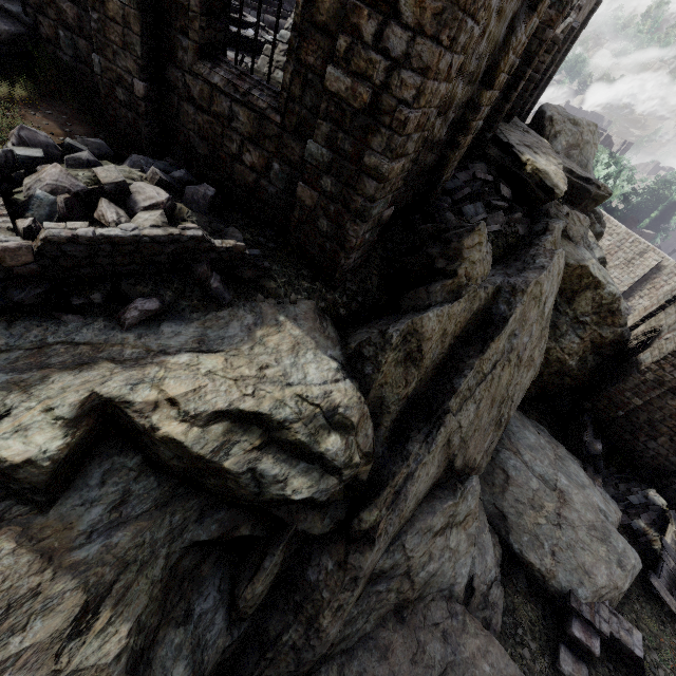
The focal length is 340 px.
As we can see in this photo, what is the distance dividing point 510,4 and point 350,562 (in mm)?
9959

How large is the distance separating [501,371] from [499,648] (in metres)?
6.62

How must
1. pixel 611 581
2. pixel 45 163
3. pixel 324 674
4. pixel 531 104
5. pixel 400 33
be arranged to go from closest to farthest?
pixel 400 33
pixel 45 163
pixel 324 674
pixel 611 581
pixel 531 104

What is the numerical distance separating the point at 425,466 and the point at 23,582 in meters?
5.86

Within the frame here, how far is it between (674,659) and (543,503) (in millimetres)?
6235

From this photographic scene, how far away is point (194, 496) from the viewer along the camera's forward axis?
4.66 meters

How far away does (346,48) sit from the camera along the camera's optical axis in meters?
4.37

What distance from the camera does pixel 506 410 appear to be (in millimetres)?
11227

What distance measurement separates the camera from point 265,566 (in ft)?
16.0

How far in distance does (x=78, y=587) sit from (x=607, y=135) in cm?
6884

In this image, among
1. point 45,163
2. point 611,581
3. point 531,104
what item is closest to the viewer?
point 45,163

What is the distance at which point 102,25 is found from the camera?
605 centimetres

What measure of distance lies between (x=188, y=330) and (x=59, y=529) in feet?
8.59

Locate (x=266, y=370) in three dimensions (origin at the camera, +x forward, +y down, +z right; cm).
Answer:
(486, 46, -102)

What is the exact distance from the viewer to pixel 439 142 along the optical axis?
755 centimetres

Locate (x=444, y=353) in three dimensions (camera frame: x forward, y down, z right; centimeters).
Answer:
(781, 35, 245)

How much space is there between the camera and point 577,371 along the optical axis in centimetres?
1609

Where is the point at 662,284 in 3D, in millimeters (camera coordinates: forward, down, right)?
(30094, -4749, 28918)

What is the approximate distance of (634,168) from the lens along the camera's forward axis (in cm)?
4284

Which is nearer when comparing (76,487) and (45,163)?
(76,487)

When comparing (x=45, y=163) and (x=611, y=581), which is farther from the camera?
(x=611, y=581)

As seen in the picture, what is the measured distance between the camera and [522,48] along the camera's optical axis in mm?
7617

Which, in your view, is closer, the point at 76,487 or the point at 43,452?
the point at 43,452
